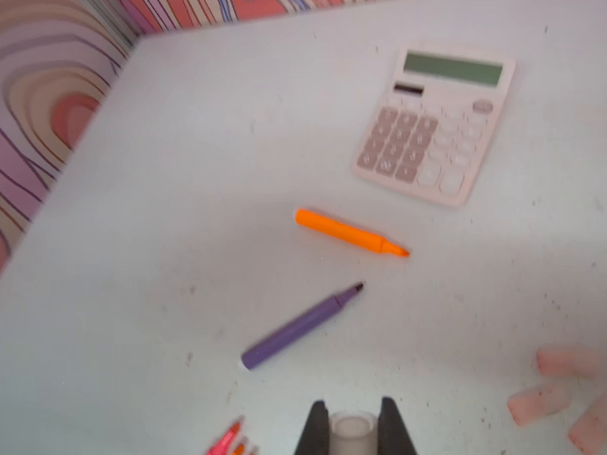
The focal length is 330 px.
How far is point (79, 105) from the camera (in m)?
0.565
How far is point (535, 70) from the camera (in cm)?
34.6
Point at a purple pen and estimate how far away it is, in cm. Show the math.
Location: (302, 326)
Endpoints: (243, 363), (363, 285)
Size in pixels = √((363 − 243)² + (363 − 285)²) = 143 px
Actual size ≈ 11.9 cm
Depth = focal length × actual size ÷ size in pixels = 330 × 11.9 ÷ 143 = 27.5 cm
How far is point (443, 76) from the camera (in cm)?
33.3
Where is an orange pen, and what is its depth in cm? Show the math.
Location: (349, 232)
Endpoints: (295, 214), (409, 255)
Size in pixels = √((409 − 295)² + (255 − 214)²) = 121 px
Actual size ≈ 11.8 cm
Depth = focal length × actual size ÷ size in pixels = 330 × 11.8 ÷ 121 = 32.2 cm
